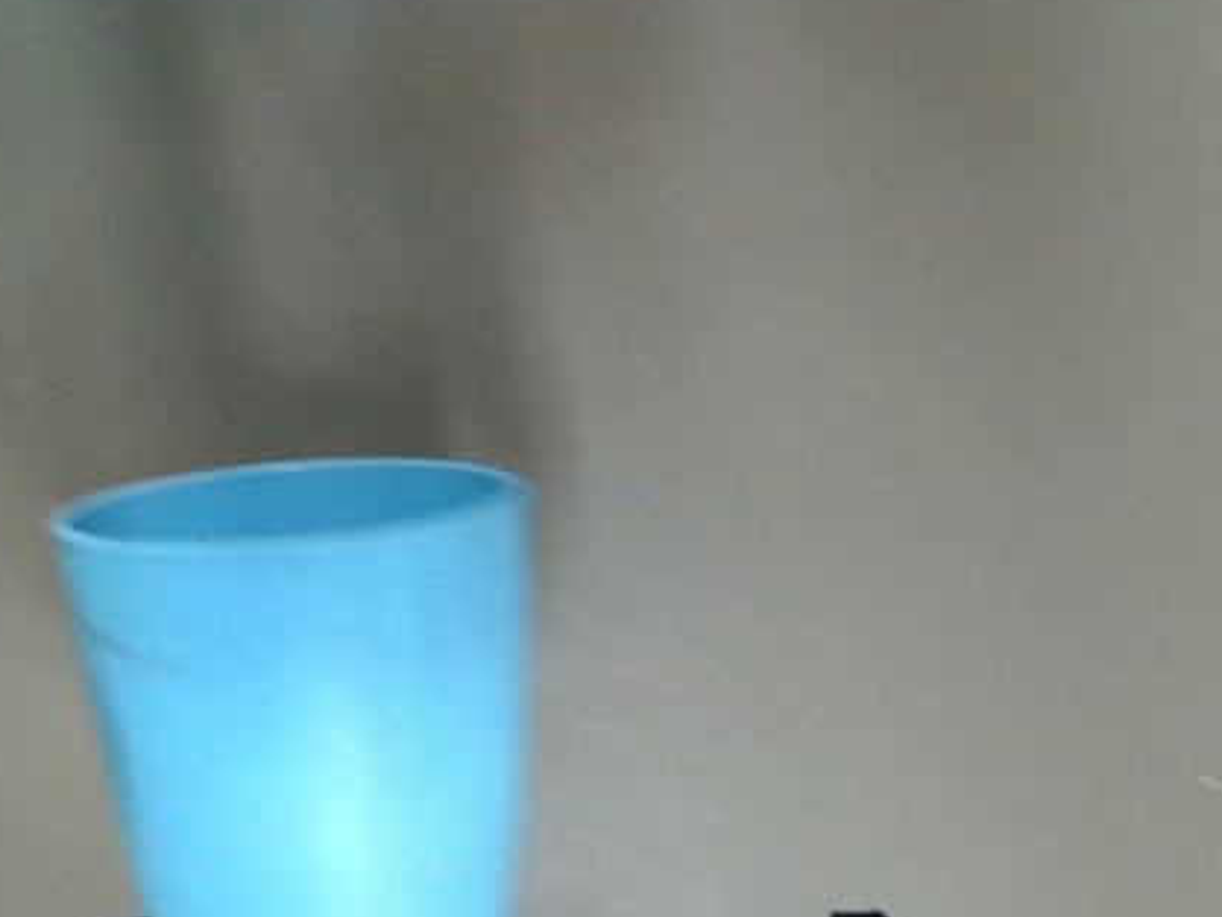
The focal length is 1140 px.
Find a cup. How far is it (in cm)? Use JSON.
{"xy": [303, 628], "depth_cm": 16.6}
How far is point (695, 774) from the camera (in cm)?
25.9
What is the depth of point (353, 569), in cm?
16.7
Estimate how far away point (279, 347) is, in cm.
23.2
